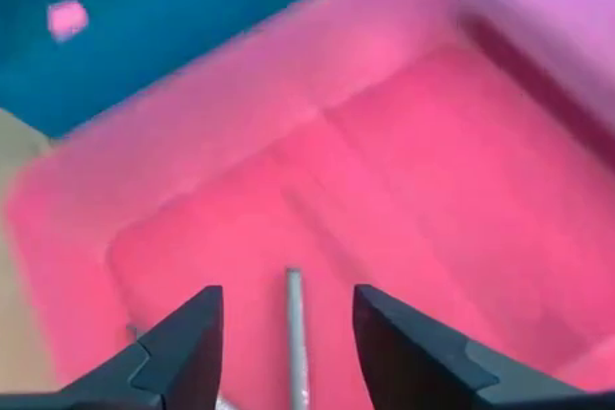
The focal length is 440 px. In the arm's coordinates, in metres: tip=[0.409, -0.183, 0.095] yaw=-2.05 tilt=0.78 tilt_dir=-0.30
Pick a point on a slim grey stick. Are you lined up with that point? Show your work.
Slim grey stick: pixel (299, 367)
Where the gripper would land, going straight down: (313, 353)
Offset right in the picture ≈ -0.007 m
Offset up in the picture ≈ -0.006 m
Picture right, in the arm's axes = (cos(yaw), sin(yaw)) = (cos(-2.05), sin(-2.05)) = (-0.461, -0.887)
Picture up, in the arm's axes = (-sin(yaw), cos(yaw)) = (0.887, -0.461)
Move = offset right × picture right + offset up × picture up = -0.007 × (-0.461, -0.887) + (-0.006) × (0.887, -0.461) = (-0.002, 0.009) m
Target = tip + move = (0.409, -0.183) + (-0.002, 0.009) = (0.407, -0.174) m
Distance to move = √((-0.002)² + 0.009²) = 0.009 m
Lined up (within 0.02 m)? 0.009 < 0.02, so yes
